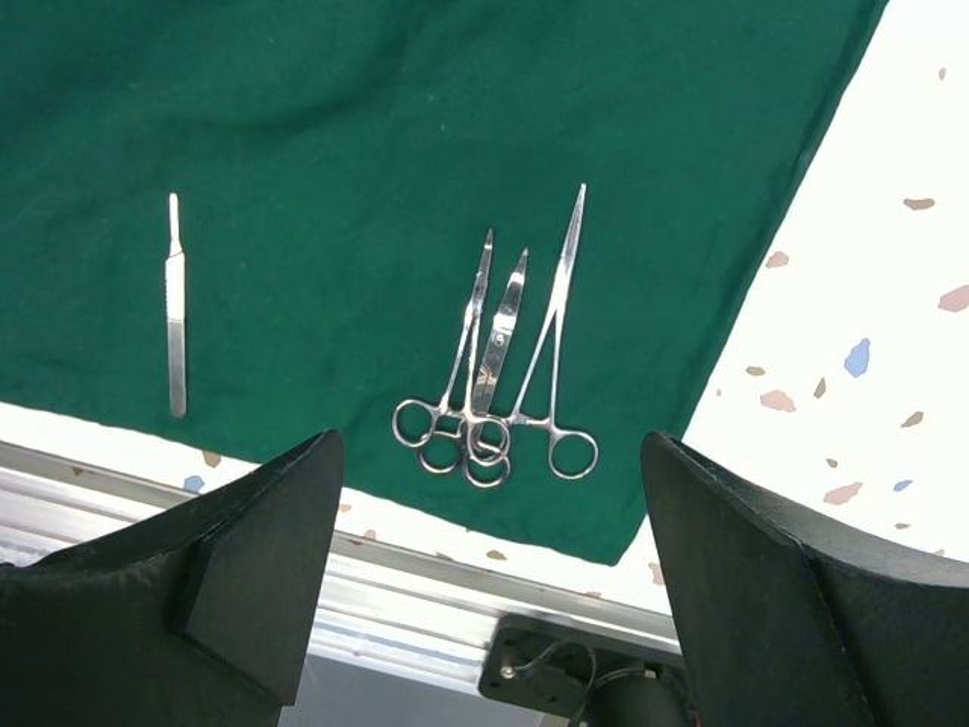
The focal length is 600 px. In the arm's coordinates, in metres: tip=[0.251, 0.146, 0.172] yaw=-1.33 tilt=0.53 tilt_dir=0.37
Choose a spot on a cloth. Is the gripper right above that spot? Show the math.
Cloth: pixel (344, 144)
Going straight down, the gripper lands at: (518, 300)
Error right in the picture ≈ -0.082 m
Error up in the picture ≈ 0.074 m
Picture right, in the arm's axes = (cos(yaw), sin(yaw)) = (cos(-1.33), sin(-1.33)) = (0.238, -0.971)
Picture up, in the arm's axes = (-sin(yaw), cos(yaw)) = (0.971, 0.238)
Move = error right * picture right + error up * picture up = -0.082 * (0.238, -0.971) + 0.074 * (0.971, 0.238) = (0.052, 0.097) m
Target = tip + move = (0.251, 0.146) + (0.052, 0.097) = (0.303, 0.243) m
Distance to move = sqrt(0.052^2 + 0.097^2) = 0.110 m
Lined up (within 0.02 m)? 0.110 >= 0.02, so no
